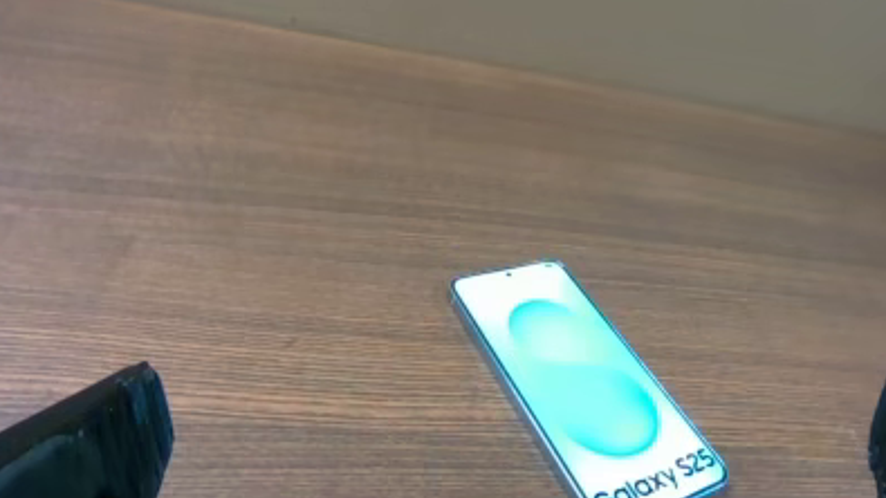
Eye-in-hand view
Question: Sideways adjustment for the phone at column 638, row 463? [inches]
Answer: Right 1.7 inches.

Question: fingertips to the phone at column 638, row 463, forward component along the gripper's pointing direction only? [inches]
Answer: 5.7 inches.

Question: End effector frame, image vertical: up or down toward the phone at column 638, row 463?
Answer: Down.

